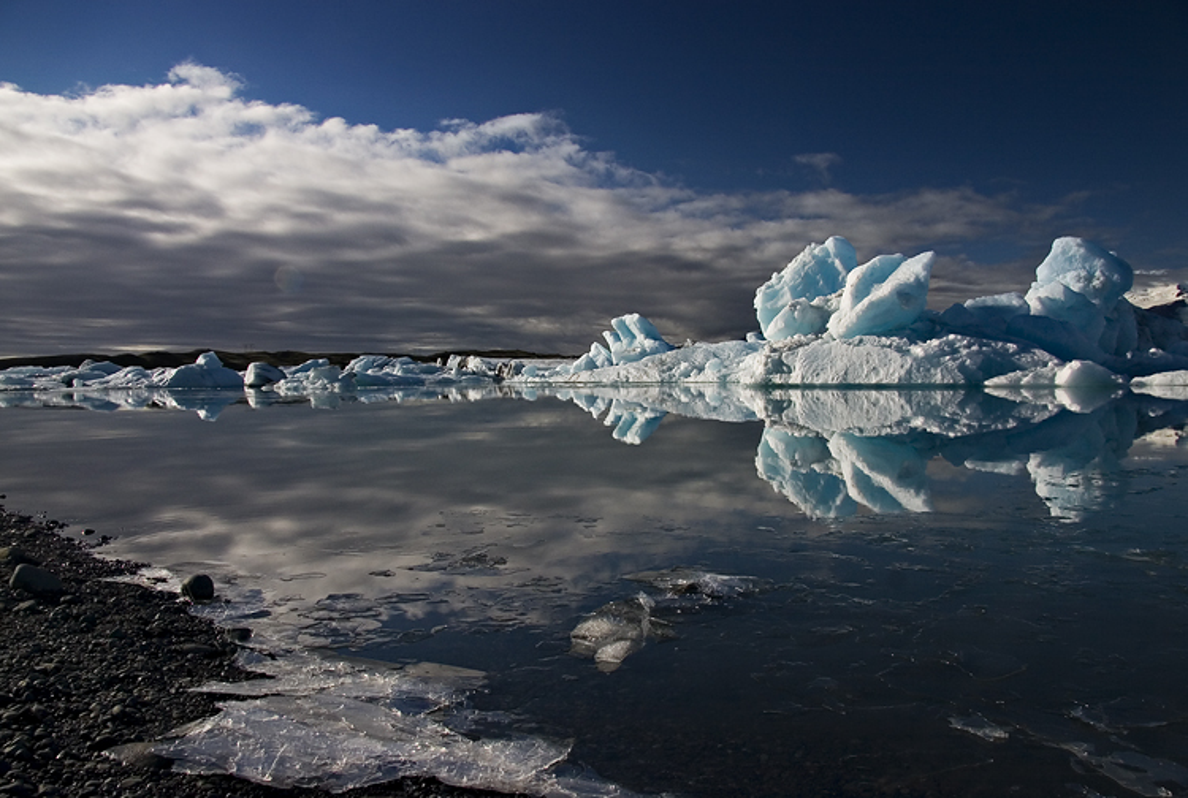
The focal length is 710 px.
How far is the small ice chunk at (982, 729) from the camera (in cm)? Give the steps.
Edges: (950, 717), (1008, 738)
True size ≈ 23.5 cm
Size in pixels = sqrt((1008 - 950)^2 + (738 - 717)^2) = 62 px
Depth = focal length * true size / size in pixels = 710 * 23.5 / 62 = 269.1 cm
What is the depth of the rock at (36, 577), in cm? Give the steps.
Edges: (12, 573), (64, 590)
True size ≈ 35.4 cm
Size in pixels = sqrt((64 - 12)^2 + (590 - 573)^2) = 55 px
Depth = focal length * true size / size in pixels = 710 * 35.4 / 55 = 457.0 cm
